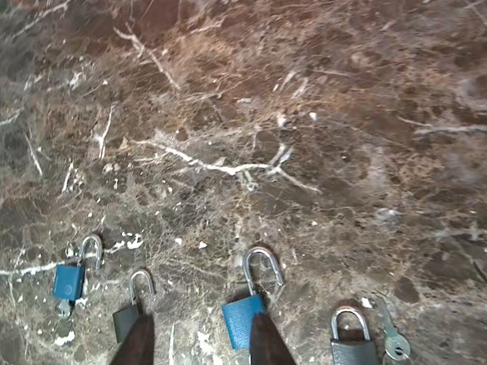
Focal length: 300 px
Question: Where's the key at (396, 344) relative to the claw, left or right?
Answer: right

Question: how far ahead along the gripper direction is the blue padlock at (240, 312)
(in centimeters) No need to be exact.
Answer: 12

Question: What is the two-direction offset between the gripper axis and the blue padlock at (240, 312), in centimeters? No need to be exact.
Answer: 4 to the right, 15 down

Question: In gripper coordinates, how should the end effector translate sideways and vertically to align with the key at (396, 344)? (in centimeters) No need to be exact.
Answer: 15 to the right, 13 down

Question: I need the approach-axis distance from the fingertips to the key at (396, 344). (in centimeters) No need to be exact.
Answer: 8

